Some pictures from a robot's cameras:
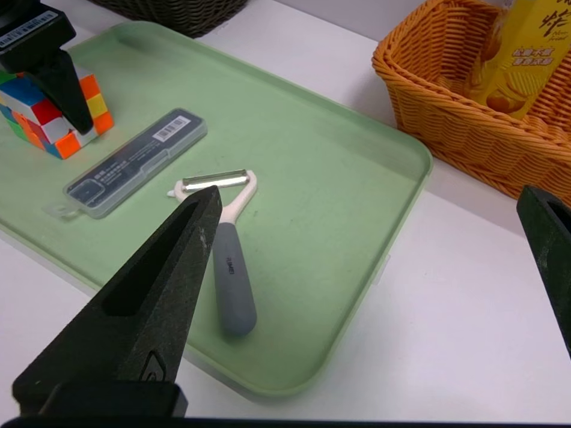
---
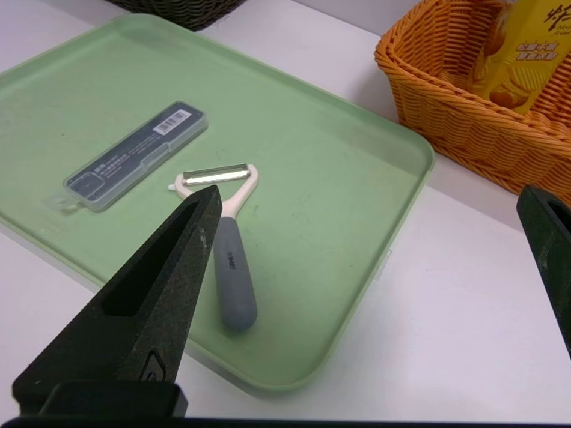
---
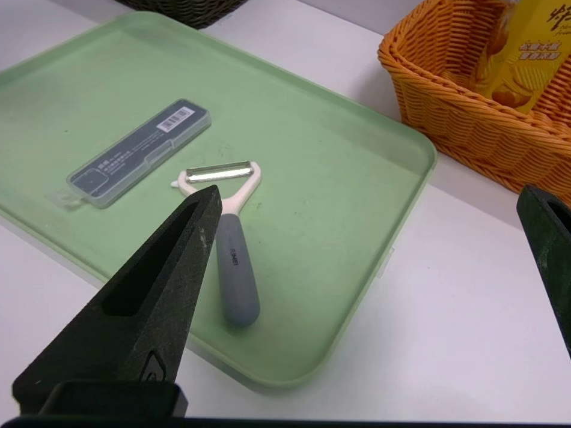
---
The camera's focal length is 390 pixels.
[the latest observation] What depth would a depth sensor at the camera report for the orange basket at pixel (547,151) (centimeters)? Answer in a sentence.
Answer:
From the lens, the orange basket at pixel (547,151) is about 29.2 cm away.
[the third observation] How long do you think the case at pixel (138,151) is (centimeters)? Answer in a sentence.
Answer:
In the real world, the longest dimension of the case at pixel (138,151) is about 12.5 cm.
